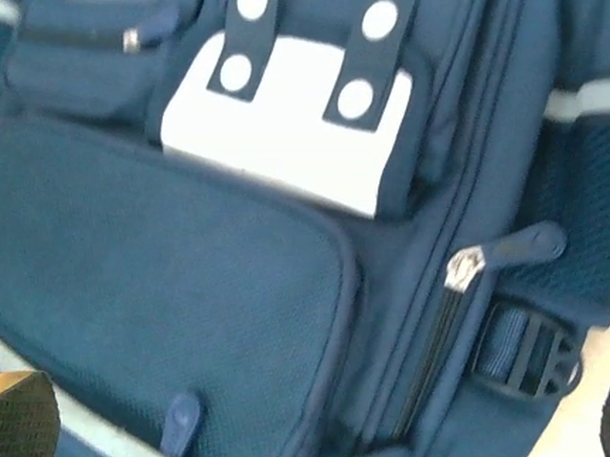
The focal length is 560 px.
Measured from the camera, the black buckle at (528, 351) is 194 mm away.
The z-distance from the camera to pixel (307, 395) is 186 mm.
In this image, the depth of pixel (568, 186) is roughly 196 mm.
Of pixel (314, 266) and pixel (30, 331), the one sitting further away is pixel (30, 331).
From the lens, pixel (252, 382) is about 196 mm away.
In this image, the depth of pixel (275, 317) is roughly 198 mm.
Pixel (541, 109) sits 196 mm from the camera.
